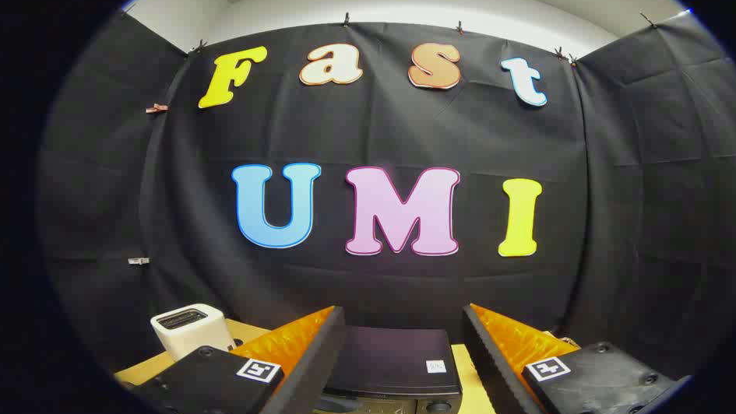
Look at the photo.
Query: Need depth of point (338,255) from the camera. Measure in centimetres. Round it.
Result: 79cm.
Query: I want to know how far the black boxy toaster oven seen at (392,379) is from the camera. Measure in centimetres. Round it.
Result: 30cm.
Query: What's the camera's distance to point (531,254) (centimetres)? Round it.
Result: 73cm.
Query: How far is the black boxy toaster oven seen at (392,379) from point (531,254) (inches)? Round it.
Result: 27in.
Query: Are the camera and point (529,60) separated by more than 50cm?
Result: Yes.
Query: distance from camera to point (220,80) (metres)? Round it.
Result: 0.89m.
